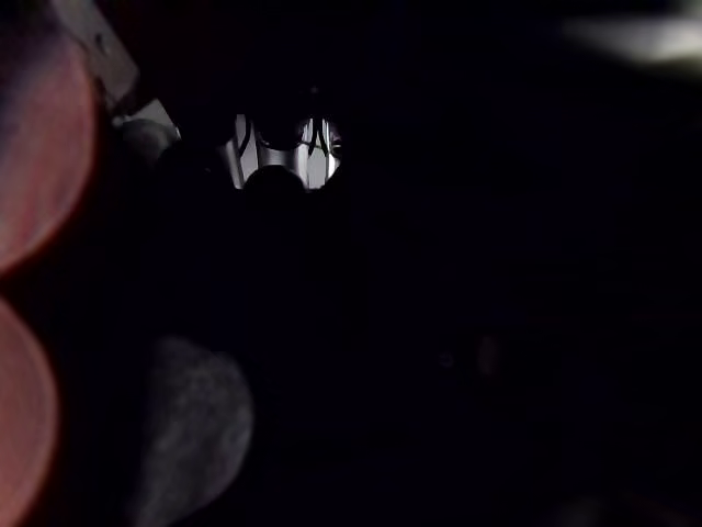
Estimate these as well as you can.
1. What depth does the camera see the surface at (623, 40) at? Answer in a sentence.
It's about 7.2 cm away.
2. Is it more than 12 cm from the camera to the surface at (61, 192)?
no
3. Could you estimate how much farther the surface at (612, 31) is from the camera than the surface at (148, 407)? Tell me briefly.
2.5 cm, approximately.
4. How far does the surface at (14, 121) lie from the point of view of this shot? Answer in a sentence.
It's 5.2 cm away.
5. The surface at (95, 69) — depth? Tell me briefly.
5.4 cm from the camera.
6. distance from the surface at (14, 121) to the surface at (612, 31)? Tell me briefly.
Approximately 11.7 cm.
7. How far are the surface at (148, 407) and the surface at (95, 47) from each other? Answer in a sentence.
It comes to 5.7 cm.
